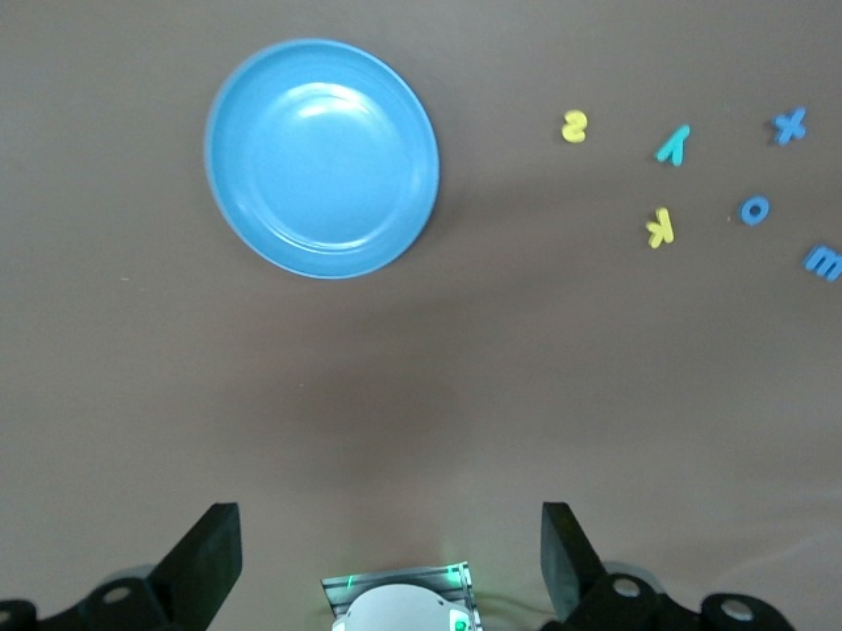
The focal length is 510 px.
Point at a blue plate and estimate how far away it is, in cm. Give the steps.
Pixel: (322, 151)
Endpoints: (322, 40), (322, 278)
Size in the image = 278 - 40 = 238 px
True size ≈ 19.8 cm
Depth = focal length * true size / size in the image = 510 * 19.8 / 238 = 42.4 cm
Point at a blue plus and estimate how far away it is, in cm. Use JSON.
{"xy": [791, 128], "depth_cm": 44.0}
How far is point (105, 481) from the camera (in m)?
0.595
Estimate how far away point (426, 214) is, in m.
0.452
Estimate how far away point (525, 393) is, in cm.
54.9
